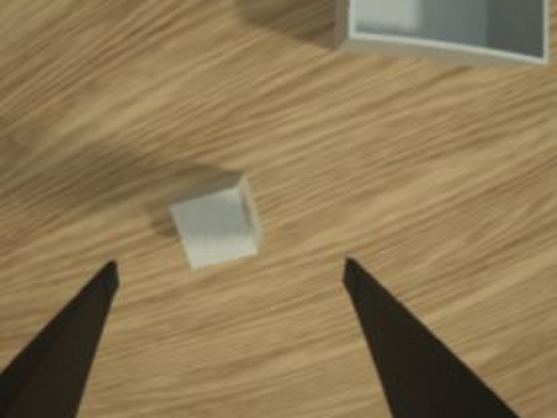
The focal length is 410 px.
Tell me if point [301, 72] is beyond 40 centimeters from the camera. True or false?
False
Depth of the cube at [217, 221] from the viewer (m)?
Its depth is about 0.23 meters.
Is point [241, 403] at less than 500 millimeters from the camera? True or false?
True
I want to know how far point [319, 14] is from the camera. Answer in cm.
That's 23 centimeters.
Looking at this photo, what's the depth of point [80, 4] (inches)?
9 inches or so.
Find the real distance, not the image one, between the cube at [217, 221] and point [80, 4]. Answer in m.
That's roughly 0.18 meters.
